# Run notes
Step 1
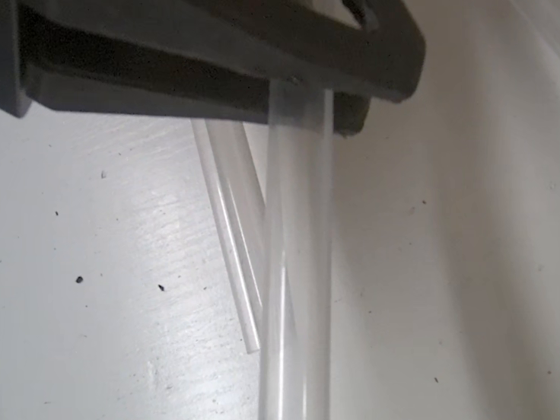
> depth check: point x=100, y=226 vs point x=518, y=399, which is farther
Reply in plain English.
I'd go with point x=100, y=226.
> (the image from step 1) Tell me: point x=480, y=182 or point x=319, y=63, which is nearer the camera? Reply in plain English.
Point x=319, y=63 is the nearer one.
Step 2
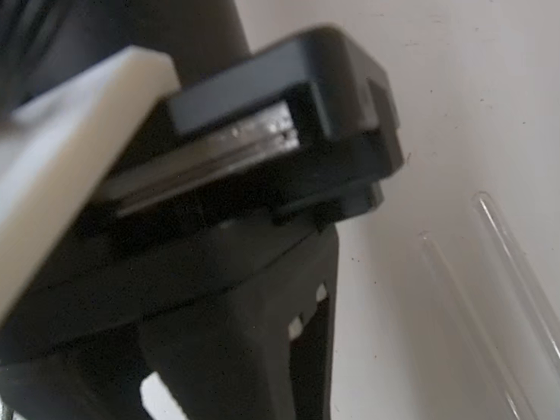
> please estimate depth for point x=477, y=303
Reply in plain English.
It's 12.4 in away.
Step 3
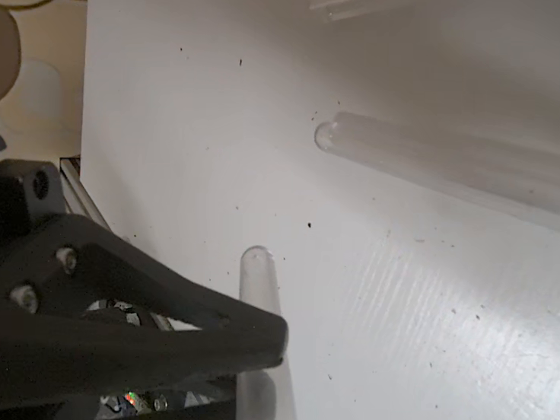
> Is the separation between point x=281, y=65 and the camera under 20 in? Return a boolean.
True
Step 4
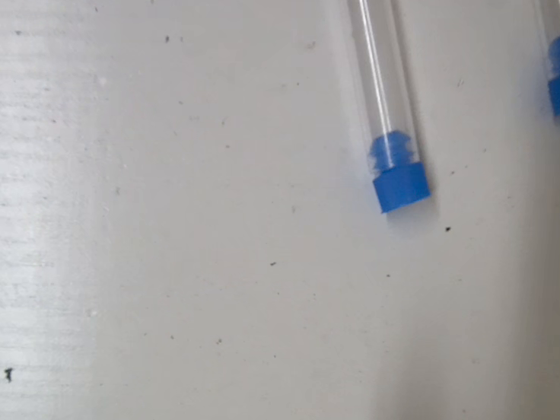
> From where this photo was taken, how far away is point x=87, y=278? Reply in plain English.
The depth is 6.2 in.
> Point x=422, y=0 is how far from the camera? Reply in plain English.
Point x=422, y=0 sits about 6.6 in away.
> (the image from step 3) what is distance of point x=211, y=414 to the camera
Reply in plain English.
Looks like 5.3 in.
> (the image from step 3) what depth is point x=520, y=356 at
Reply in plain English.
I'd estimate 6.9 in.
